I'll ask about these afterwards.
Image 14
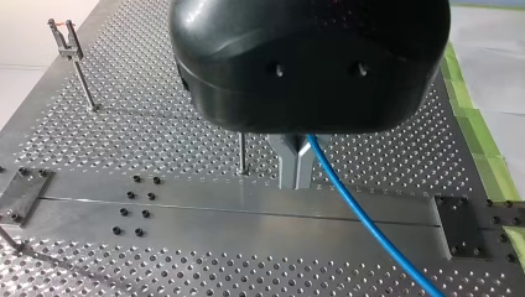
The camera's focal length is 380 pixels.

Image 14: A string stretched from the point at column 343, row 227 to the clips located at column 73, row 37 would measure 48.9 centimeters.
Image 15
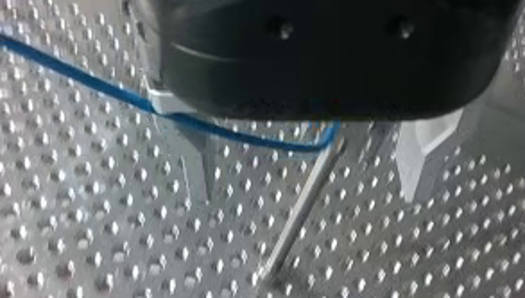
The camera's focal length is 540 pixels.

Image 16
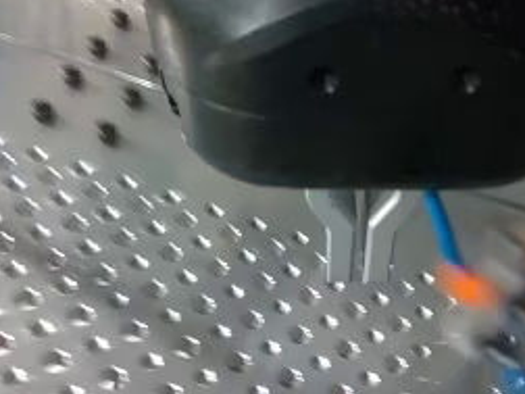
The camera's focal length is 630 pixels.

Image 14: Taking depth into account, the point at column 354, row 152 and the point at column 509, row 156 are 26.2 centimeters apart.
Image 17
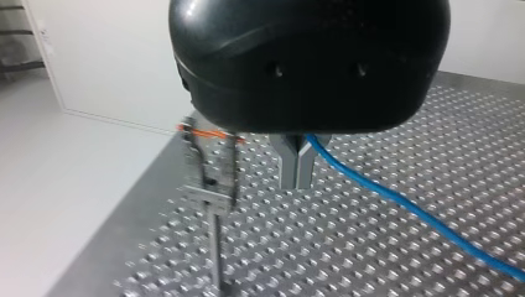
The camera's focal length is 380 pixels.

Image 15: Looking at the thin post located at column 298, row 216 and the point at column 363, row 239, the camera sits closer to the thin post located at column 298, row 216.
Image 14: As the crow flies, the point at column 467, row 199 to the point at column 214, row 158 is 39.1 centimeters.
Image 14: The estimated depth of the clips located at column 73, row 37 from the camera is 57.1 centimeters.
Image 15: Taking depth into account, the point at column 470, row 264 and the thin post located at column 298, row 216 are 14.4 centimeters apart.
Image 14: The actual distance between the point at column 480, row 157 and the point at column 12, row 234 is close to 71.2 centimeters.
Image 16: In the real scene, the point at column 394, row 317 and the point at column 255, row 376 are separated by 6.9 centimeters, point to point.
